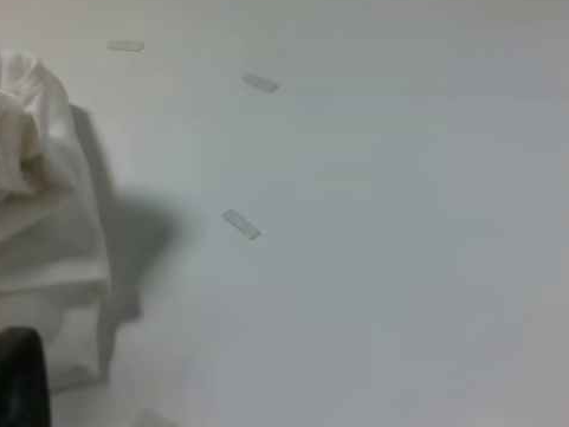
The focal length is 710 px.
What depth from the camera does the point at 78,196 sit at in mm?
343

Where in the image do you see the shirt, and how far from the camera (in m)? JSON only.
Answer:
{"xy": [0, 215], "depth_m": 0.310}

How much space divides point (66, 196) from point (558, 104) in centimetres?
33.9

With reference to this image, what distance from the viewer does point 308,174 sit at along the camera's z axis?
0.450 metres

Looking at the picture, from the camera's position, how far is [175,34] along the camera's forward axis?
57.2 centimetres

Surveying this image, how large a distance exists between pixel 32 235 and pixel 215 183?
136 millimetres

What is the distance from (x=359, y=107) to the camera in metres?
0.498

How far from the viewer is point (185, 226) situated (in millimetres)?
422

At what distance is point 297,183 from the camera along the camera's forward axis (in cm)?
44.5

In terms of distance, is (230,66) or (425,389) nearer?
(425,389)

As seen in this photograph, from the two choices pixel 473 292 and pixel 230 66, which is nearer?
pixel 473 292

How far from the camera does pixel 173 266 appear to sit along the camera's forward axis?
401 mm

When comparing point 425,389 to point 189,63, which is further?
point 189,63

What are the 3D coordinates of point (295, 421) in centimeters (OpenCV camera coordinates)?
(0.5, 9.6, 33.4)

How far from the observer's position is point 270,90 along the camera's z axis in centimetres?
51.4

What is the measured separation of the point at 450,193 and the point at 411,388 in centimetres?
13.8

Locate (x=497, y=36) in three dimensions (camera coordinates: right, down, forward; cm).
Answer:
(16.6, -13.8, 55.2)

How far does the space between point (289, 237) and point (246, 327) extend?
2.59 inches
